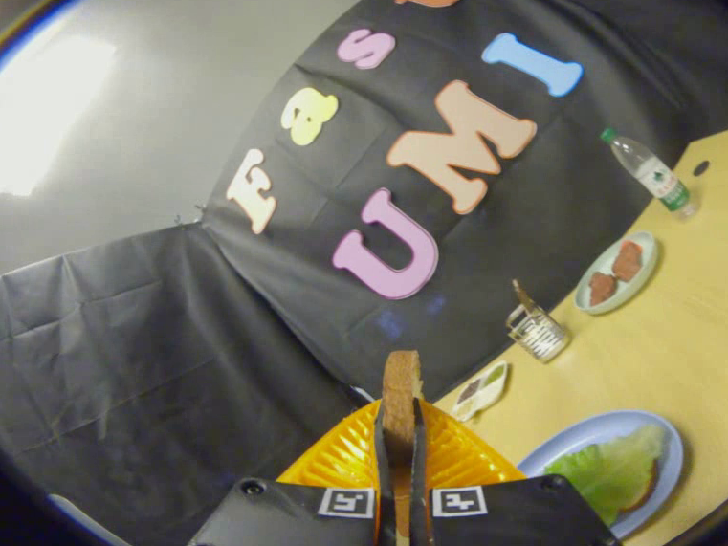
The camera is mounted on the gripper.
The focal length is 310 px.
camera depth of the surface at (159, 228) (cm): 141.5
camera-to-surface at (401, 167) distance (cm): 91.6
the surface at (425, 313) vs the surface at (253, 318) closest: surface at (425, 313)
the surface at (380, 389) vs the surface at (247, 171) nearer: surface at (380, 389)
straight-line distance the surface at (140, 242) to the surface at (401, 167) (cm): 114.1
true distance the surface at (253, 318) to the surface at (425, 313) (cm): 63.1
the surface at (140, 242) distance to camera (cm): 111.8
